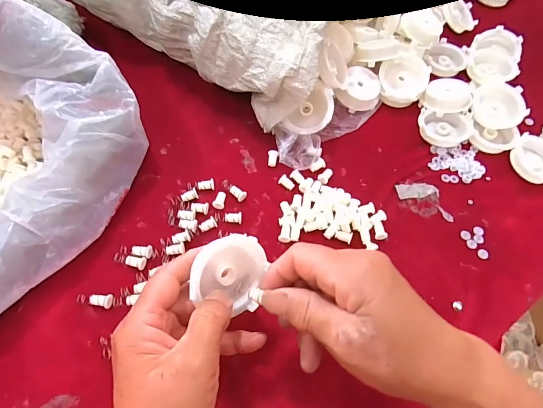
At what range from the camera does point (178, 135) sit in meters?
0.381

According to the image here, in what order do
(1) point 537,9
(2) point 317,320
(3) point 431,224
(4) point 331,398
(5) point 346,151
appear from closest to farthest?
(2) point 317,320 < (4) point 331,398 < (3) point 431,224 < (5) point 346,151 < (1) point 537,9

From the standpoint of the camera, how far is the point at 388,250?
32.1 centimetres

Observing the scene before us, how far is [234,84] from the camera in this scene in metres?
0.369

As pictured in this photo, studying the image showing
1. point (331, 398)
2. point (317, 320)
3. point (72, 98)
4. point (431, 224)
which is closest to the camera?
point (317, 320)

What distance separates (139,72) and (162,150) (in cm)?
12.9

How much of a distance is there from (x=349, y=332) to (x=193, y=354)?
3.34 inches

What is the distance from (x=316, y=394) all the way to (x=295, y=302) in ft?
0.344

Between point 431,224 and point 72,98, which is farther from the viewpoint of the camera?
point 431,224

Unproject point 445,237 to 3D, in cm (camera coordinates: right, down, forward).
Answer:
(17.3, 3.3, 33.3)

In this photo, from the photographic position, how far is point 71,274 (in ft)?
0.940

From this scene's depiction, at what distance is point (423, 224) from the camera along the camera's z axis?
336 mm

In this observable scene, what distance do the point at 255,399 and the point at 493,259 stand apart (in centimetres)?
25.3

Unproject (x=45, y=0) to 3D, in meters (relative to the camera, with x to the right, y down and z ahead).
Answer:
(-0.268, -0.242, 0.399)

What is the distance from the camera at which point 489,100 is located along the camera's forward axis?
1.314 feet

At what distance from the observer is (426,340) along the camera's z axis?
0.174 m

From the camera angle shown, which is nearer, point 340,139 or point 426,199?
point 426,199

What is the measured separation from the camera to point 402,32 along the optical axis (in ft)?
1.466

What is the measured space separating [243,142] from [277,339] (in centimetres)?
21.2

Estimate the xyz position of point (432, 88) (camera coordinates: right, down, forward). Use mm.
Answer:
(199, -143, 413)

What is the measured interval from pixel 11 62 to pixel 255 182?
0.250 m

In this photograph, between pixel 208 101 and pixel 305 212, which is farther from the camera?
pixel 208 101

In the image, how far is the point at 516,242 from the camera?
334 millimetres
